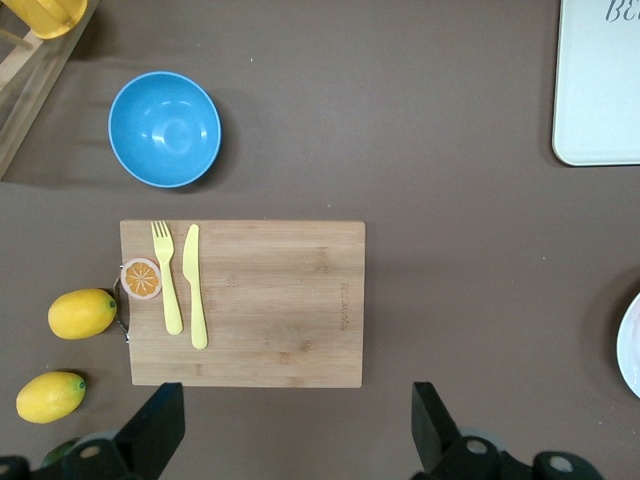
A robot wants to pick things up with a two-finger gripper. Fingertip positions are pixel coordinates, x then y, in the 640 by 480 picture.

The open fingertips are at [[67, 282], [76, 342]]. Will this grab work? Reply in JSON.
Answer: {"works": true}

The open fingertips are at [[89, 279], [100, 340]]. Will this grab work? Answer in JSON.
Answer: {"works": true}

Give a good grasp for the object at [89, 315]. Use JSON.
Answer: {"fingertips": [[70, 283], [104, 337]]}

